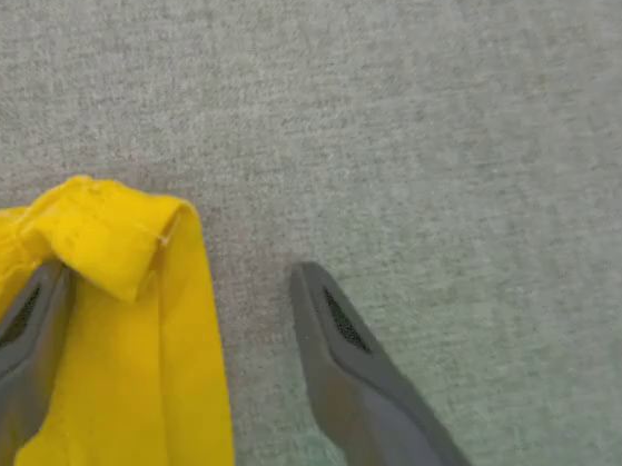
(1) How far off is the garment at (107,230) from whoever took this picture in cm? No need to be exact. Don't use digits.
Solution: nine centimetres
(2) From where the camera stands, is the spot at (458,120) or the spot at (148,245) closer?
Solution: the spot at (148,245)
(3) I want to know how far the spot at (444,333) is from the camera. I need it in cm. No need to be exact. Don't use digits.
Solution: eleven centimetres
